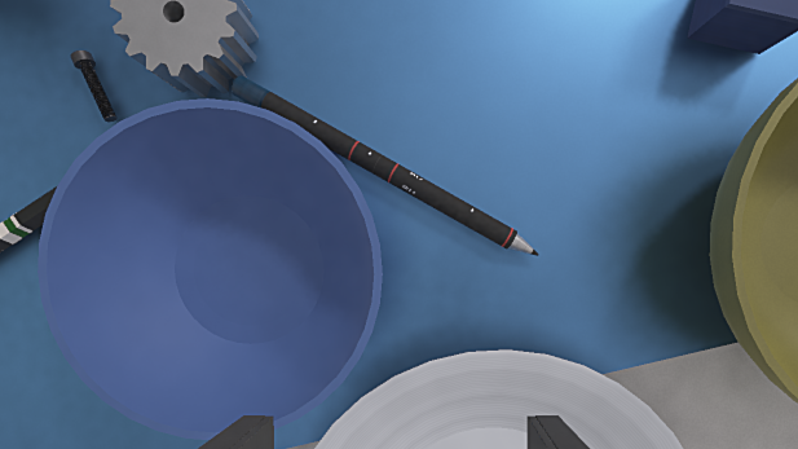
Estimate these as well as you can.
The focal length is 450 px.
Side offset from my fingertips to the bolt?
Answer:
left 131 mm
how much to move the arm left or right and up or down so it lines up with the pen @ (383,167)
Answer:
left 11 mm / up 93 mm
How far are the gripper fingertips from the pencil @ (7,232)?
Answer:
approx. 187 mm
Quick one: depth of the pen @ (383,167)?
Answer:
approx. 189 mm
how should u move the fingers to reach the gear (side, height, depth)
Answer:
left 80 mm / up 140 mm / forward 40 mm
How far must the end effector travel sideways and vertically to aim directly at the bowl @ (210,268)?
Answer:
left 86 mm / up 51 mm
am I lined up on pixel (424,419) to within 36 mm
Write 1 for yes and 0 for no.
Answer:
1
How far apart are the fingertips and pixel (44,186)?
Answer:
approx. 190 mm
